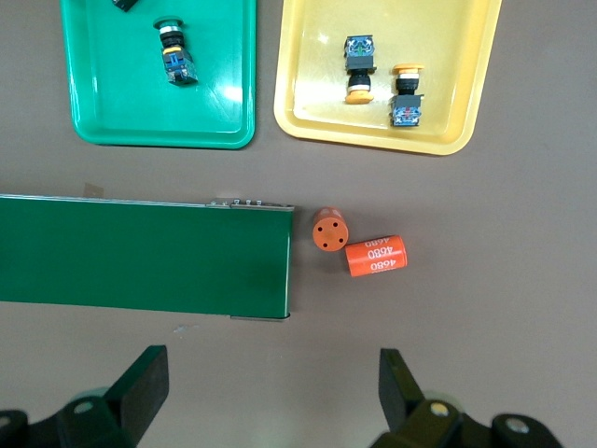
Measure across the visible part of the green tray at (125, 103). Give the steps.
Physical size ≈ 25.2 cm
Opposite edges: (67, 74), (254, 74)
Size in pixels = 254 − 67 = 187 px
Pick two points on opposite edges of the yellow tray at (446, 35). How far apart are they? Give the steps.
Physical size ≈ 26.5 cm
Opposite edges: (279, 60), (483, 79)
Size in pixels = √((483 − 279)² + (79 − 60)²) = 205 px
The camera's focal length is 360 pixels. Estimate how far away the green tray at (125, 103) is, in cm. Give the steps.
Depth = focal length × physical size ÷ size in pixels = 360 × 25.2 ÷ 187 = 48.5 cm
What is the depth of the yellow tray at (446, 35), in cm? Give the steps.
Depth = focal length × physical size ÷ size in pixels = 360 × 26.5 ÷ 205 = 46.5 cm
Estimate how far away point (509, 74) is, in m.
0.480
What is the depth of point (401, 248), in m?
0.504
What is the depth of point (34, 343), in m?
0.603
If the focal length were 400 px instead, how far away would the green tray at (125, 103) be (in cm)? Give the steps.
Depth = focal length × physical size ÷ size in pixels = 400 × 25.2 ÷ 187 = 53.9 cm
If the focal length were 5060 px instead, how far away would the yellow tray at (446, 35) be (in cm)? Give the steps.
Depth = focal length × physical size ÷ size in pixels = 5060 × 26.5 ÷ 205 = 654.1 cm
